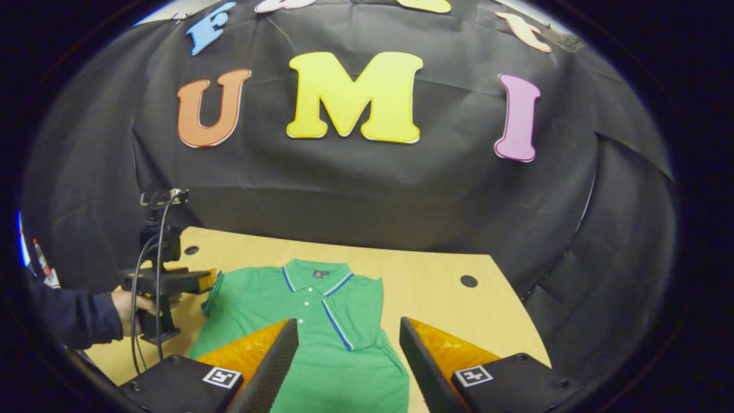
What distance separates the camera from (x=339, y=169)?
59.1 centimetres

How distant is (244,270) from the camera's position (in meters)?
0.493

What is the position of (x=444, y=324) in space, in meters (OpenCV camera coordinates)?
(0.176, 0.282, 0.396)

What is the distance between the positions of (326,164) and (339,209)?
15.1 cm

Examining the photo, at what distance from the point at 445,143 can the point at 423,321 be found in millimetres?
499

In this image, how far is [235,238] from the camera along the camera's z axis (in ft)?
2.107

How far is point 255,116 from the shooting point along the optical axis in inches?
21.14

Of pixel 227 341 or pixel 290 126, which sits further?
pixel 290 126

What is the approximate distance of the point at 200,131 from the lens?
1.773 feet

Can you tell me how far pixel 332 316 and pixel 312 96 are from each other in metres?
0.615

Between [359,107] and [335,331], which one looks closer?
[335,331]

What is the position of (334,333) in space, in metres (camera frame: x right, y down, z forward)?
(-0.056, 0.274, 0.355)

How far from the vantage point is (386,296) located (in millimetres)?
478

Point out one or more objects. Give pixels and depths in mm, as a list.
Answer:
- shirt (324,366): 278 mm

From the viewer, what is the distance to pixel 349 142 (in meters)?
0.567

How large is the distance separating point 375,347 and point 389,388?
0.324 ft

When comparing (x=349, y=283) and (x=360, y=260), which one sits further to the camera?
(x=360, y=260)

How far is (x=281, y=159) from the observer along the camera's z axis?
22.96 inches
